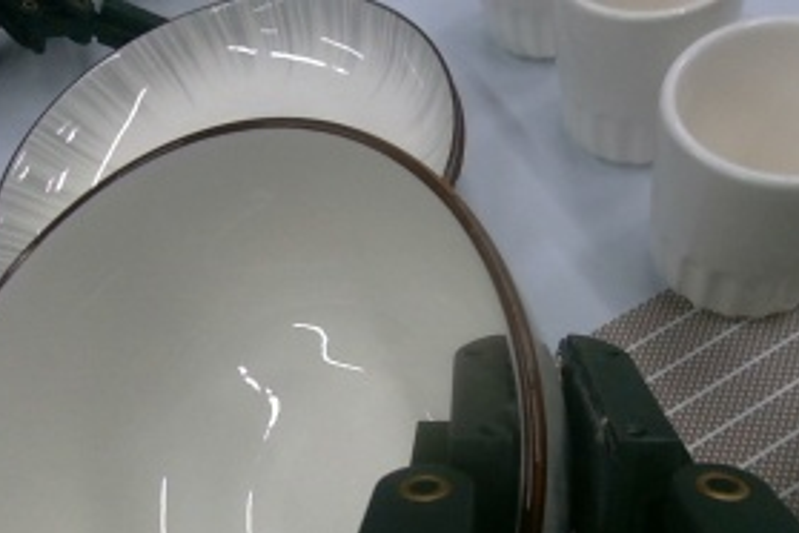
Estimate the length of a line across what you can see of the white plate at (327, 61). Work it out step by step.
True span ≈ 17.5 cm
Opposite edges: (13, 160), (444, 68)
Span in the image = √((444 − 13)² + (160 − 68)²) = 441 px
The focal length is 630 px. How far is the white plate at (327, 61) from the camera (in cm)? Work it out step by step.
Distance from the camera = focal length × true span / span in the image = 630 × 17.5 / 441 = 25.0 cm
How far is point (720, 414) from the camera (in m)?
0.20
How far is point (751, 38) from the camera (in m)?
0.18
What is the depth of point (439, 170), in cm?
21.3
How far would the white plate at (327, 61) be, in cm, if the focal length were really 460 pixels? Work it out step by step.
Distance from the camera = focal length × true span / span in the image = 460 × 17.5 / 441 = 18.3 cm
